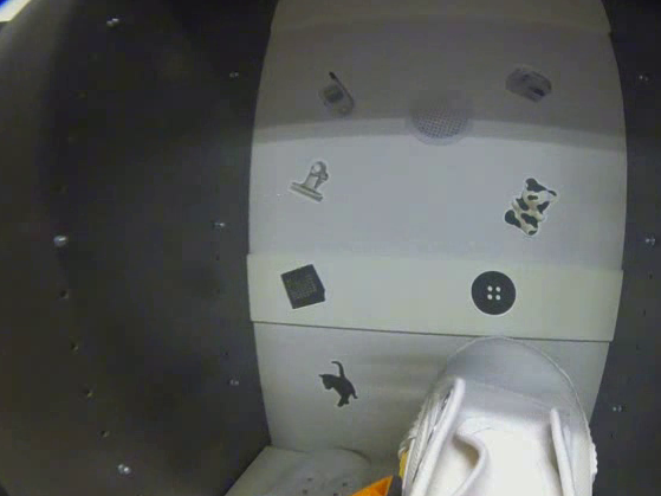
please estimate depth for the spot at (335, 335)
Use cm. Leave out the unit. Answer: 34.9
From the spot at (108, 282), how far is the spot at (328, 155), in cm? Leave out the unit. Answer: 22.3
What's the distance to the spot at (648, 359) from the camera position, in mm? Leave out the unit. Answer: 192
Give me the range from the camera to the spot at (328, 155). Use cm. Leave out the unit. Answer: 35.0
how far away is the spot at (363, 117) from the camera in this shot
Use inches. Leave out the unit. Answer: 13.3
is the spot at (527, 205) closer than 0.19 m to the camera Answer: no
